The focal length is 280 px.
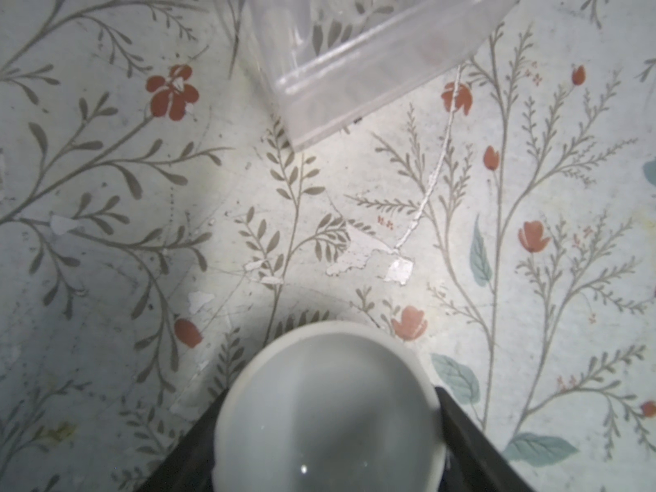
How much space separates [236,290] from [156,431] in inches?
2.09

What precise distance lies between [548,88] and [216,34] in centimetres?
12.7

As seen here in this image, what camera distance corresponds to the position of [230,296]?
0.099 metres

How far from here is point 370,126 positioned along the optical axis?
0.103 m

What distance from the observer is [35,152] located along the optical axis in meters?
0.097

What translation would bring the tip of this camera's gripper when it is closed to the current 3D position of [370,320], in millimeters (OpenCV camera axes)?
(15, -25, 8)

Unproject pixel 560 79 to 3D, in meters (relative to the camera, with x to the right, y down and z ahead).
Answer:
(0.090, -0.060, 0.106)

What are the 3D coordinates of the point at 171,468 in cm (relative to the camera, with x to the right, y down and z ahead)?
(-3.5, 4.7, 6.3)

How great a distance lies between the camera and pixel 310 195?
10.1 centimetres

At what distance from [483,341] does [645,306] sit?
6.7cm

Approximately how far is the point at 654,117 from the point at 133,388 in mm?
219

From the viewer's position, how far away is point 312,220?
10.1 centimetres

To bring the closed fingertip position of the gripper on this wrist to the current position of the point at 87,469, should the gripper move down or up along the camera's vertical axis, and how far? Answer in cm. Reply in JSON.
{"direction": "down", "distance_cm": 2.1}

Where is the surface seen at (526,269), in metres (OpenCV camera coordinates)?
(0.076, 0.008, 0.105)

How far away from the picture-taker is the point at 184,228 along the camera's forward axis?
99 millimetres

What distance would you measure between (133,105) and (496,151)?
13.4cm

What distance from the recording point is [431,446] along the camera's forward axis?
0.079m

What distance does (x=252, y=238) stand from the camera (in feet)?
0.328

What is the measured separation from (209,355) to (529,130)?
0.143 meters

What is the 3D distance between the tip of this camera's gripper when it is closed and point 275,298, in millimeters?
39

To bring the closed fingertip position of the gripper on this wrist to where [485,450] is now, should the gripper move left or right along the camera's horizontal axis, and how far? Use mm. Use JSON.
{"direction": "right", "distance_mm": 38}

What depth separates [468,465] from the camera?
6.5cm
